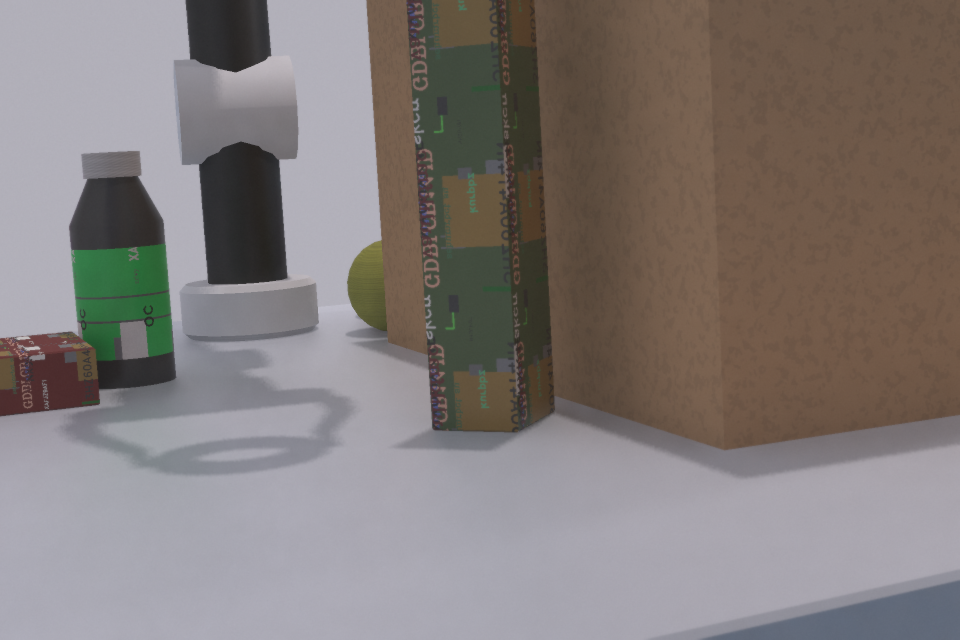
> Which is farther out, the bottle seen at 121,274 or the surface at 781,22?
the bottle seen at 121,274
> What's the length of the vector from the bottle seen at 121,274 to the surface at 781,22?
about 37.9 centimetres
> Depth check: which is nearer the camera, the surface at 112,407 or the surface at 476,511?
the surface at 476,511
